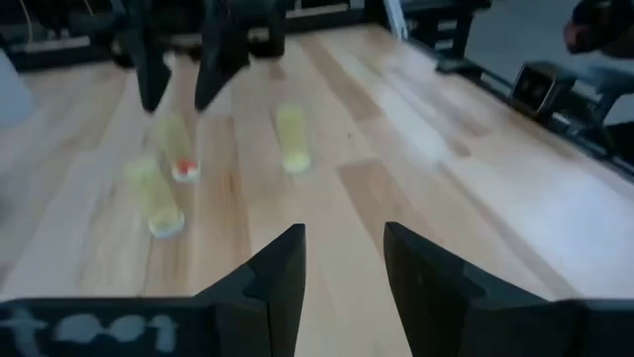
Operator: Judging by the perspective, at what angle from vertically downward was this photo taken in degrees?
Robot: ~50 degrees
